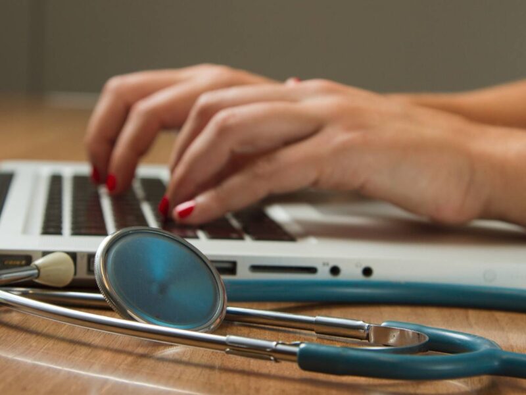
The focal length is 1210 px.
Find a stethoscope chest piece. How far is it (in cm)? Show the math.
Position in the image: (159, 280)
Edges: (97, 250), (225, 312)
Apparent span = sqrt((225 - 97)^2 + (312 - 250)^2) = 142 px
Real span ≈ 4.4 cm
Distance = focal length * real span / apparent span = 1210 * 4.4 / 142 = 37.5 cm
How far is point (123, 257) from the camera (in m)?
0.376
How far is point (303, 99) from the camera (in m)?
0.538
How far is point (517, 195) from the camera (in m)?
0.508
